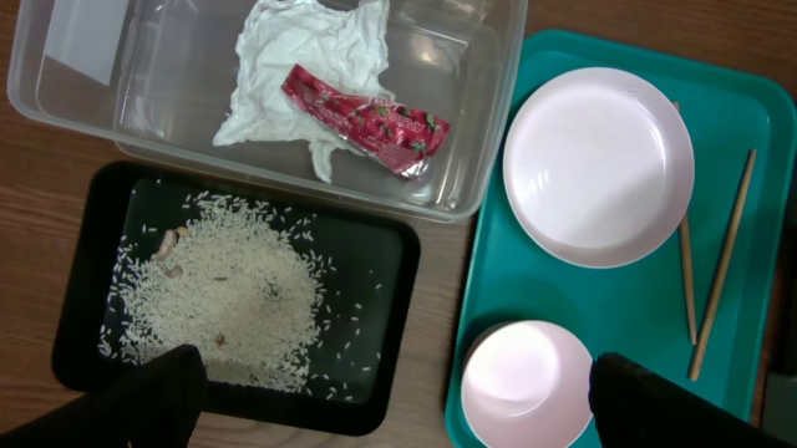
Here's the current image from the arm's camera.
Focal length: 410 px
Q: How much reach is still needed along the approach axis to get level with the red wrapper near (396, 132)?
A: Around 266 millimeters.
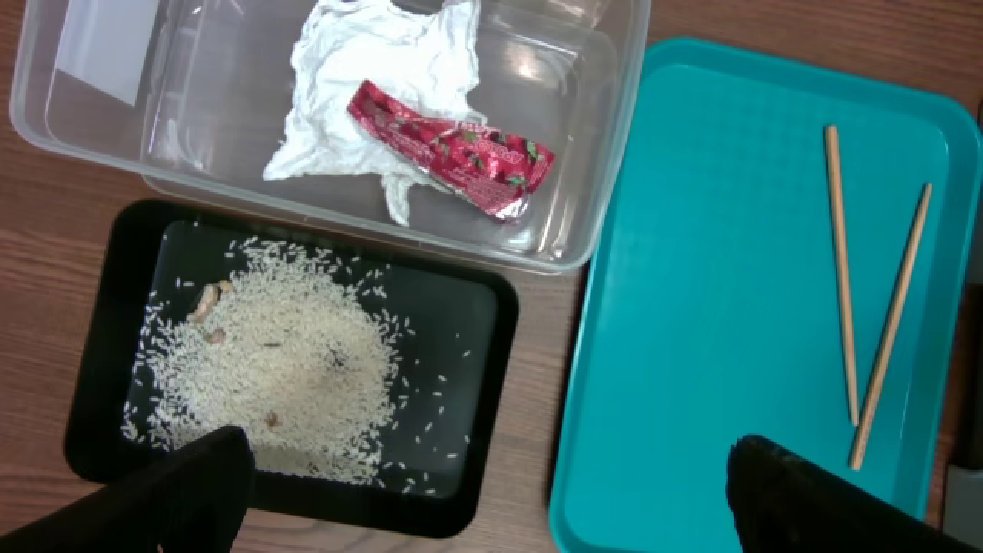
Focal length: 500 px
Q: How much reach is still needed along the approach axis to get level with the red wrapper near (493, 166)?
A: Around 266 millimeters.
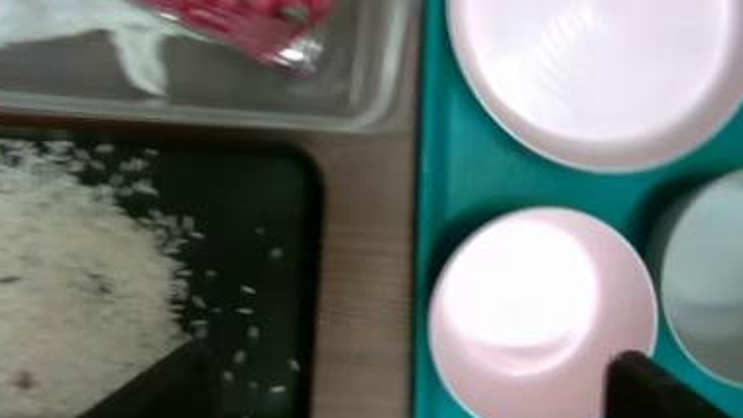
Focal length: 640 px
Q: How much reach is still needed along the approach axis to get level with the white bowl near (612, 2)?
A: Around 302 millimeters.
